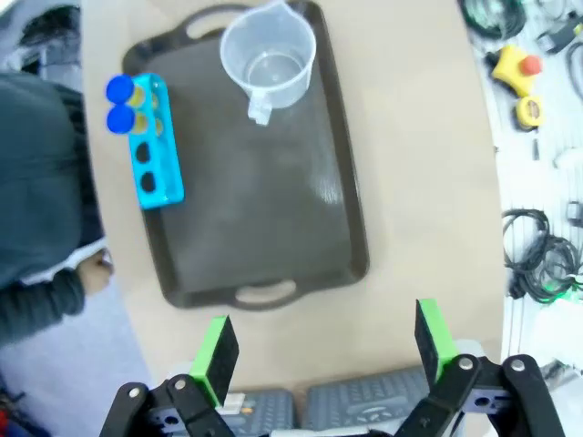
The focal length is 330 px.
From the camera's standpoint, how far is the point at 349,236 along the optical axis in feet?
1.441

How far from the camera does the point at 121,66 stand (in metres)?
0.385

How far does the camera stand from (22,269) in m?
0.378

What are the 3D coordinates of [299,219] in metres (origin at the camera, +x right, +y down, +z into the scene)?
(0.007, -0.005, 0.438)

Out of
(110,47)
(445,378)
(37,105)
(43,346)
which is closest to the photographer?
(445,378)

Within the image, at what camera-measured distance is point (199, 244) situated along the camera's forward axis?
0.447m

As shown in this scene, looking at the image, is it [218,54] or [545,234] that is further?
[545,234]

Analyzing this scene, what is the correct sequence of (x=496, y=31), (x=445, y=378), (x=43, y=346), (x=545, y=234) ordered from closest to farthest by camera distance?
1. (x=445, y=378)
2. (x=496, y=31)
3. (x=545, y=234)
4. (x=43, y=346)

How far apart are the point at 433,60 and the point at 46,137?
0.574 m

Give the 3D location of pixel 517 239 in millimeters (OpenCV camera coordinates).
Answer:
(460, 33, 570)

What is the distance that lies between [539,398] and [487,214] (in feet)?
1.408

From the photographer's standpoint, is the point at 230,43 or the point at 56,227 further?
the point at 56,227

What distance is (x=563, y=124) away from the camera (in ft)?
1.725

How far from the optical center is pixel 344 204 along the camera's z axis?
0.432m

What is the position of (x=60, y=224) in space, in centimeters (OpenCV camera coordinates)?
(-36.9, 0.1, 43.4)

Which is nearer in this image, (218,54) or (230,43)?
(230,43)

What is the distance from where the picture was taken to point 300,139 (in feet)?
1.382

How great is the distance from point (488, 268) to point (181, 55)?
0.551 meters

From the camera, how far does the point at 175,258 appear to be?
452mm

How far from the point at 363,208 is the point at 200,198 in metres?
0.220

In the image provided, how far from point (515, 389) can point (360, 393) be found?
0.406 m

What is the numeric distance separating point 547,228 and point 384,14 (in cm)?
53.1

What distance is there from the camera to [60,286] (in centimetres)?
51.4
